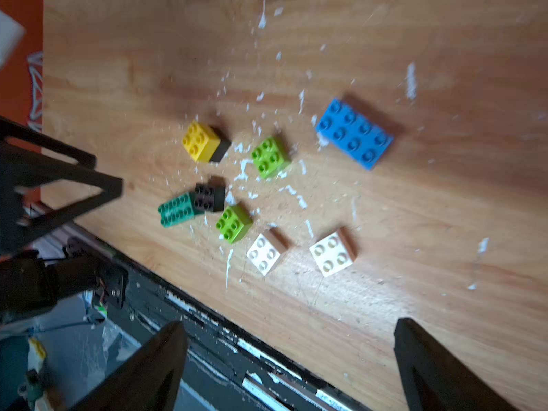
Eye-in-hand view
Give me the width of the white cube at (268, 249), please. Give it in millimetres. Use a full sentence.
To fit around the white cube at (268, 249), the fingers should spread 33 mm.
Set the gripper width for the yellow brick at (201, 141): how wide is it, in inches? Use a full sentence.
The estimated width of the yellow brick at (201, 141) is 1.5 in.
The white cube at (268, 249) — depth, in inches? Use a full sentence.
Relative to the camera, the white cube at (268, 249) sits at a depth of 10.0 in.
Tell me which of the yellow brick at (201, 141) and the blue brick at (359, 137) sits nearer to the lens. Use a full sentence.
Of the blue brick at (359, 137) and the yellow brick at (201, 141), the one nearer the lens is the blue brick.
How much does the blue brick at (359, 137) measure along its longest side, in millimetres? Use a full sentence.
A ruler laid along the blue brick at (359, 137) would read about 63 mm.
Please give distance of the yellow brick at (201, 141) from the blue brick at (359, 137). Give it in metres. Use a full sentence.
The 3D distance between the yellow brick at (201, 141) and the blue brick at (359, 137) comes to 0.169 m.
